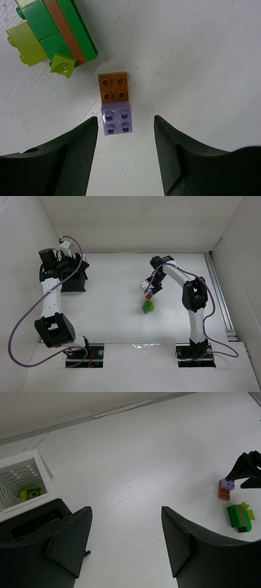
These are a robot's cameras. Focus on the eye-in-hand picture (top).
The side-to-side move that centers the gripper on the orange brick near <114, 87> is 0.013 metres left.
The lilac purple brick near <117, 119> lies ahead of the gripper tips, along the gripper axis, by 0.014 metres.
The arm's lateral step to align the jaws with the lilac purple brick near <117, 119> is 0.009 metres left.
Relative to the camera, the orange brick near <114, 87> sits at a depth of 0.183 metres.
